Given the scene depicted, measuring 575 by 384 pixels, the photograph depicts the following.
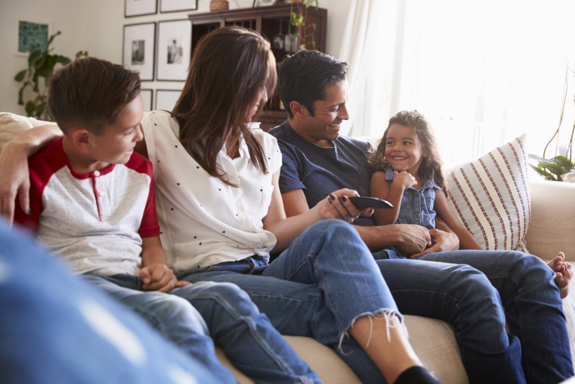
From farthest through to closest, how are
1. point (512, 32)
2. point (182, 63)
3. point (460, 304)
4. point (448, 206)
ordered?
point (182, 63) → point (512, 32) → point (448, 206) → point (460, 304)

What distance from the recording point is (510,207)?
7.41 feet

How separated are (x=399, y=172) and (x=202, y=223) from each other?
31.6 inches

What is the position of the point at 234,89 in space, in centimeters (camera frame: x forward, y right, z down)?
(153, -14, -27)

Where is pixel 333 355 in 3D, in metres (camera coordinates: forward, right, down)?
(1.28, 0.10, 0.36)

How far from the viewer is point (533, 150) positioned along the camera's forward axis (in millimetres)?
3615

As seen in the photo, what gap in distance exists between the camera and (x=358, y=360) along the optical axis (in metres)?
1.24

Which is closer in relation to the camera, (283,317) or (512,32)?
(283,317)

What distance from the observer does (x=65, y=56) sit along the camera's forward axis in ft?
21.7

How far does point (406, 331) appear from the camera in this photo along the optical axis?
1.23m

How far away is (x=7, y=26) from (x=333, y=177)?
18.3 ft

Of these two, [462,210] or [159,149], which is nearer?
[159,149]

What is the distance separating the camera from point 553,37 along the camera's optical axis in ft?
11.4

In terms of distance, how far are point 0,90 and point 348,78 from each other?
4.02 meters

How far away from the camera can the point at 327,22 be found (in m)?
4.54

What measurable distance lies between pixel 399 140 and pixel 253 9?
8.95ft

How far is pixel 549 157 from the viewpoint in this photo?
3.56 meters

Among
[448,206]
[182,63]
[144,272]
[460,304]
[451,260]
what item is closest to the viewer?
[144,272]

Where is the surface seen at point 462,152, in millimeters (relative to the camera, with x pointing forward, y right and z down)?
(3934, 1169, -262)

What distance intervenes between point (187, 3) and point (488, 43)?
3034mm

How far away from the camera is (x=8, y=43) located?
627cm

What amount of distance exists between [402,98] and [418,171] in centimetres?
215

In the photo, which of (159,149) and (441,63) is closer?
(159,149)
